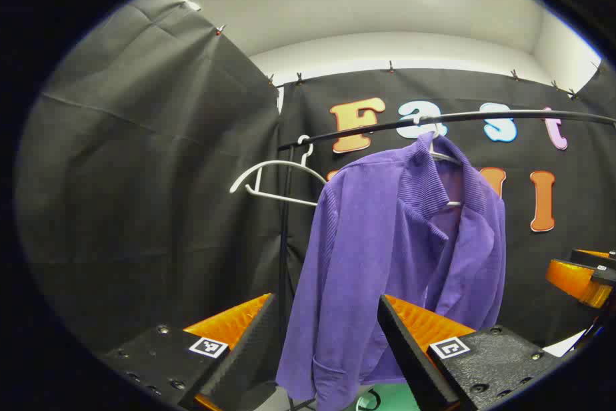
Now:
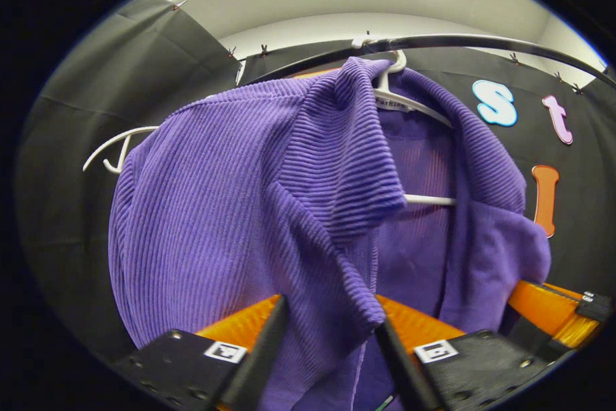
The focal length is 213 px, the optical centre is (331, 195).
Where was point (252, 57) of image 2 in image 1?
[289, 85]
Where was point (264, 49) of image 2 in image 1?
[299, 77]
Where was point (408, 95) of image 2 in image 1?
[440, 150]
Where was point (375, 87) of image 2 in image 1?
[427, 149]
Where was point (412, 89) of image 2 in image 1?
[442, 146]
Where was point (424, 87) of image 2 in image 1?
[447, 146]
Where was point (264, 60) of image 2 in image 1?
[301, 88]
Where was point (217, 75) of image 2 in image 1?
[263, 102]
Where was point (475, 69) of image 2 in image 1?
[481, 92]
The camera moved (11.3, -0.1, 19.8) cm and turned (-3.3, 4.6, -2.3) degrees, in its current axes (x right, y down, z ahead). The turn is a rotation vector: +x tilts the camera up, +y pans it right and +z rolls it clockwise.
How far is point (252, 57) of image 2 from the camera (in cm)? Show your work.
In image 1: (289, 85)
Lens distortion: too large to triangulate
Depth by eye ≈ 88.1 cm
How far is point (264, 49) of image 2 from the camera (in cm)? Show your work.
In image 1: (299, 77)
Lens distortion: too large to triangulate
Depth by eye ≈ 86.0 cm
